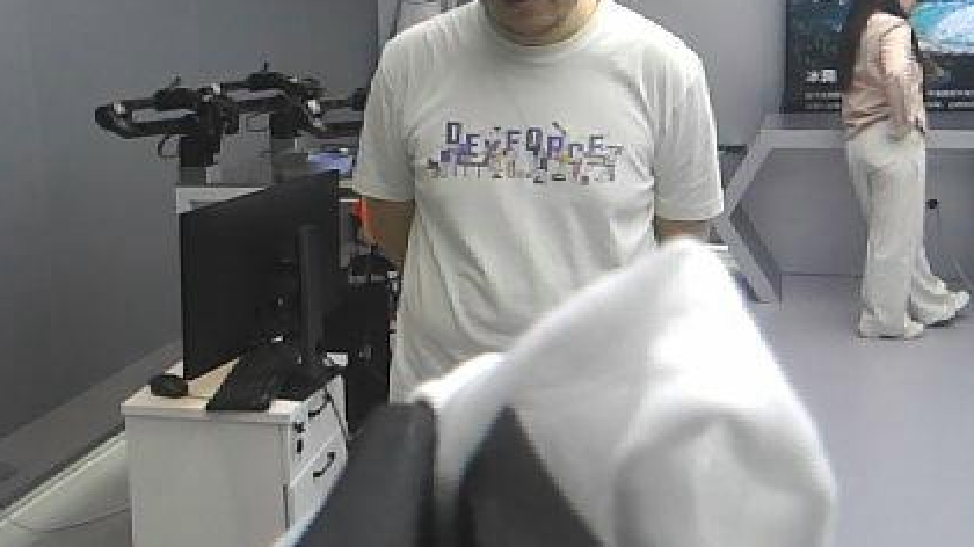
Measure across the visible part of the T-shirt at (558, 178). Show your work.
Actual size ≈ 41.2 cm
Edge pixels: (415, 204), (714, 151)
Size in the image = sqrt((714 - 415)^2 + (204 - 151)^2) = 304 px
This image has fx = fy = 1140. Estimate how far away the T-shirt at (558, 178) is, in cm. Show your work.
Depth = focal length * actual size / size in the image = 1140 * 41.2 / 304 = 154.5 cm
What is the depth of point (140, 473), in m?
2.491
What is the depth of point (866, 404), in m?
3.956
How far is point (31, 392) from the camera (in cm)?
332.0
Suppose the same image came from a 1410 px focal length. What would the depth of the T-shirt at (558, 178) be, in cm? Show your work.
Depth = focal length * actual size / size in the image = 1410 * 41.2 / 304 = 191.1 cm
